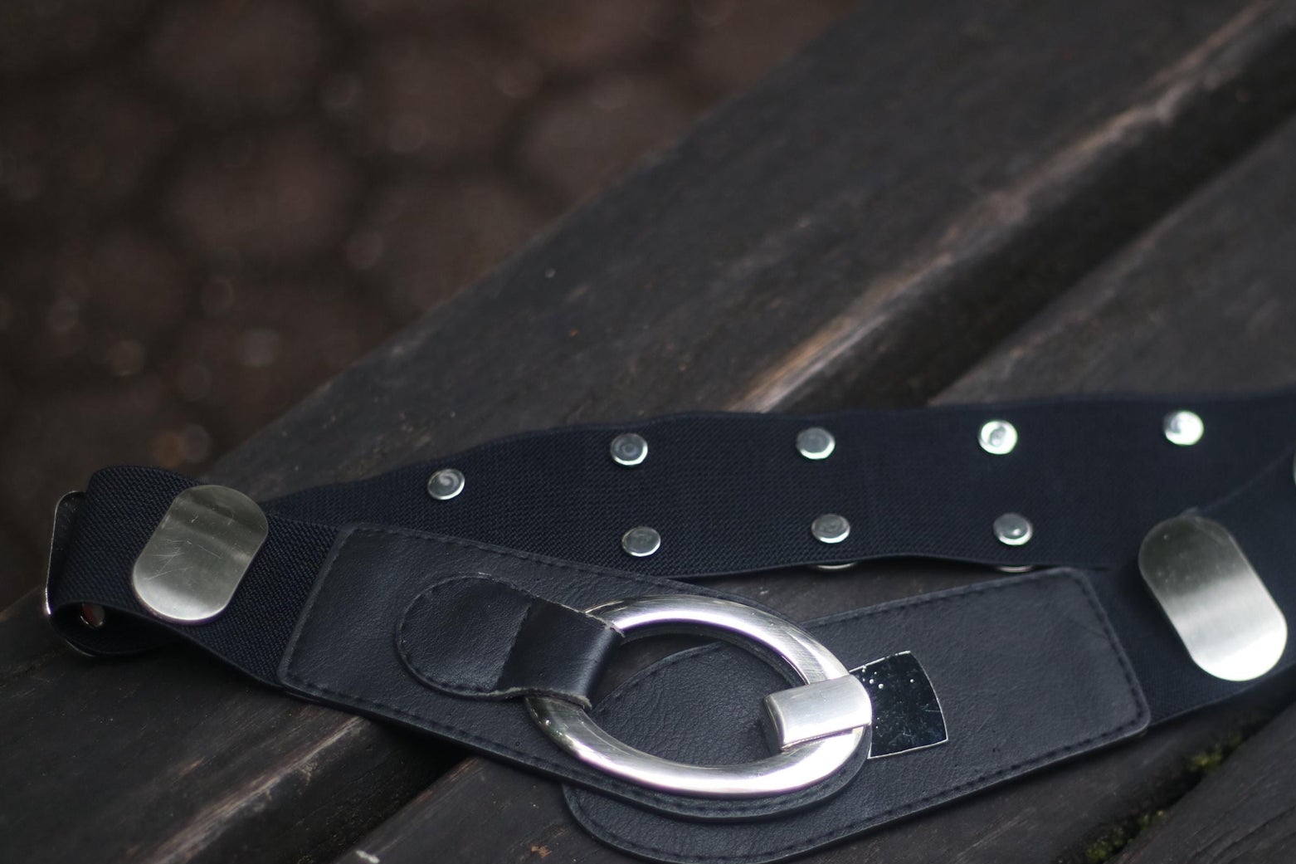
Input: Distance of the silver o-ring buckle at pixel (791, 711) from the lens?
Output: about 0.435m
Input: Which is the more distant of the surface at (679, 341) and the surface at (150, 527)?
Output: the surface at (679, 341)
Input: Give the depth of the black leather belt at pixel (743, 491) relative to the camera.
Output: about 0.478m
Input: Tell me if the surface at (1094, 860) is beyond 0.3m from the camera.
Output: yes
Input: I want to know how far the surface at (520, 465) is from the camera.
Output: about 0.472m
